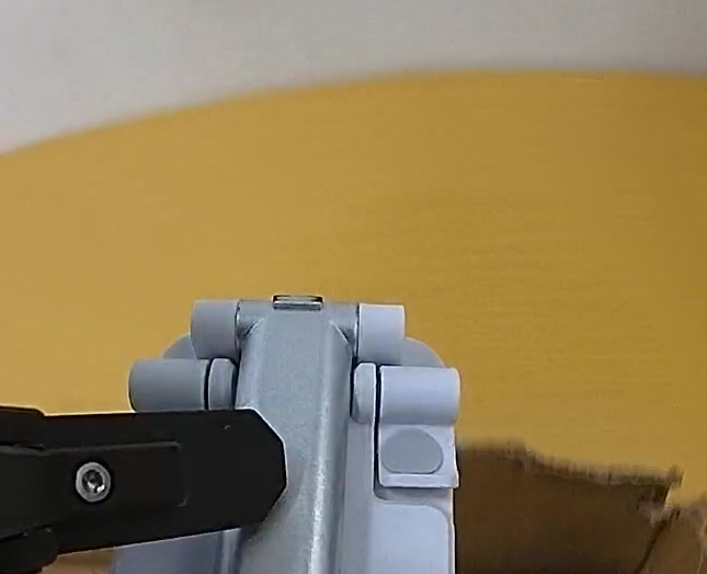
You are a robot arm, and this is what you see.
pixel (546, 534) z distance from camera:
26.0 centimeters
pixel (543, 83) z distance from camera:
62.1 centimeters
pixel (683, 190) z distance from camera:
48.5 centimeters
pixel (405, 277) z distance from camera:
44.3 centimeters
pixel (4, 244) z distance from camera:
55.6 centimeters
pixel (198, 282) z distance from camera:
47.0 centimeters
